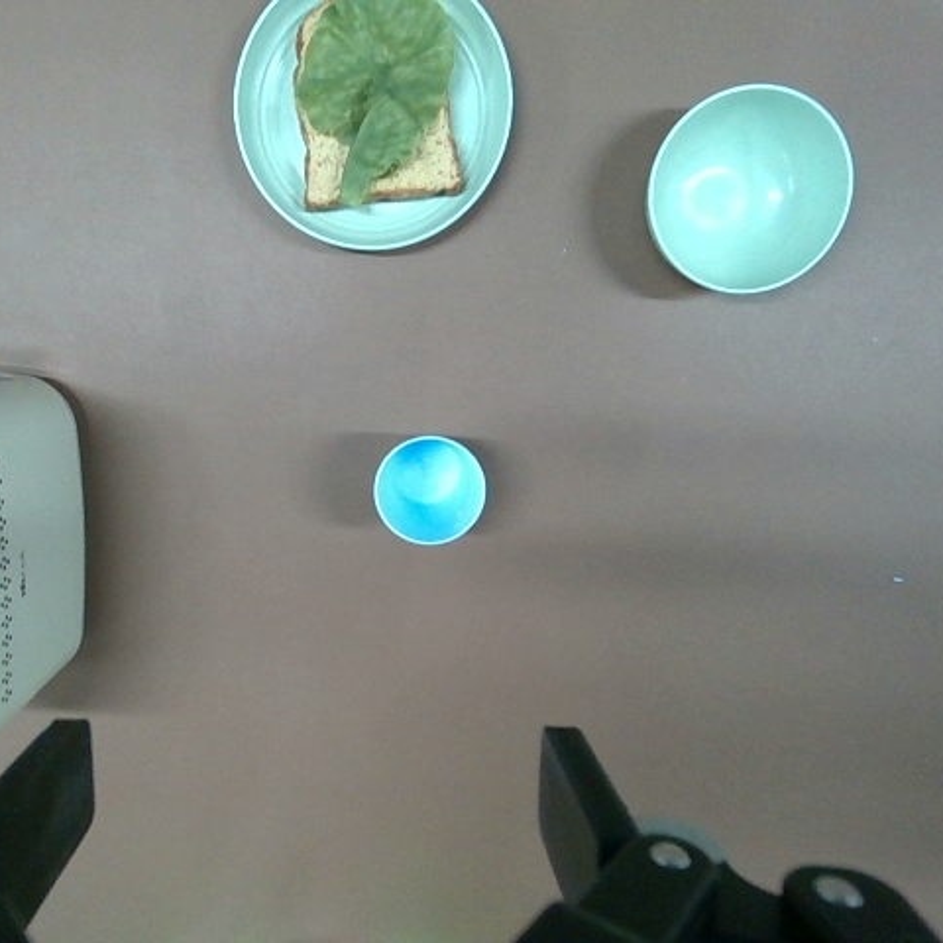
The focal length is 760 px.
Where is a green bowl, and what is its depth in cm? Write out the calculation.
Location: (749, 191)
Endpoints: (662, 145), (840, 234)
Span in pixels = √((840 - 662)² + (234 - 145)²) = 199 px
Real span ≈ 13.6 cm
Distance = focal length × real span / span in pixels = 760 × 13.6 / 199 = 51.9 cm
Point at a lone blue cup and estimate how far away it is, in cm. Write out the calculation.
Location: (427, 492)
Endpoints: (374, 491), (486, 491)
Span in pixels = 486 - 374 = 112 px
Real span ≈ 8.1 cm
Distance = focal length × real span / span in pixels = 760 × 8.1 / 112 = 55.0 cm
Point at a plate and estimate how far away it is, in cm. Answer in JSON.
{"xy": [484, 122], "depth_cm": 54.9}
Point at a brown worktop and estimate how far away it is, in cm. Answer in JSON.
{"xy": [222, 315], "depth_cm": 59.4}
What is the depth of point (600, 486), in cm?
60.5
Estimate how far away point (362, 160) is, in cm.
53.4
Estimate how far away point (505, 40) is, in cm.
54.7
